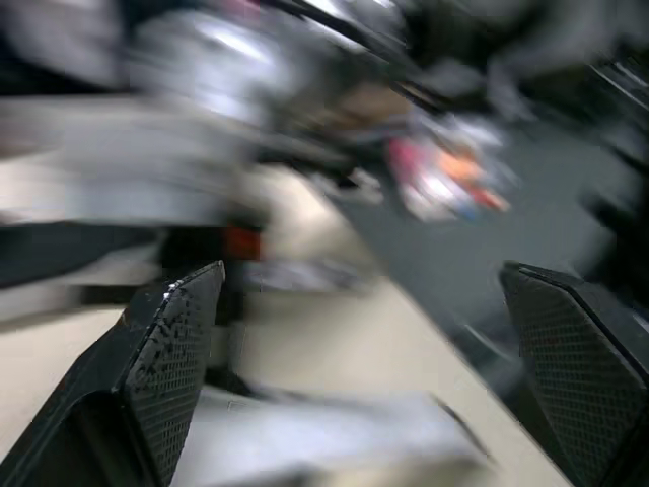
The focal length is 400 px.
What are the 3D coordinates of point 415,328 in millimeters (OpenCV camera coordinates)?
(58, 54, 259)

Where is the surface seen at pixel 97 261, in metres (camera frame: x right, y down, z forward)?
(-0.146, 0.011, 0.253)

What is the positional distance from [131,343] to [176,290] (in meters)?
0.015

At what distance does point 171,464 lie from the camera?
2.75 inches

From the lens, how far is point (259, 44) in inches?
6.83

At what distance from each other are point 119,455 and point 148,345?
0.054 feet

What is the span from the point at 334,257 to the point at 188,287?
0.220 m

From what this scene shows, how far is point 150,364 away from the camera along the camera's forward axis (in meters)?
0.063

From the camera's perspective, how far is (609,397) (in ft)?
0.204

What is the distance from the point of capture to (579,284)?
7.8 cm

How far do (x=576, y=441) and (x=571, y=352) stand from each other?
0.016 meters

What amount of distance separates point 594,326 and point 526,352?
0.025 m

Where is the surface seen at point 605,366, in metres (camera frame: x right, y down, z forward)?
(0.045, 0.020, 0.063)

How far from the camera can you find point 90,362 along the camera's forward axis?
0.200 ft

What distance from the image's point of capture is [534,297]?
0.087 m

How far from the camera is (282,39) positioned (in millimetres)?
178

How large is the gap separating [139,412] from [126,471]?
10 mm

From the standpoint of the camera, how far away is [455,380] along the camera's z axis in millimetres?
224
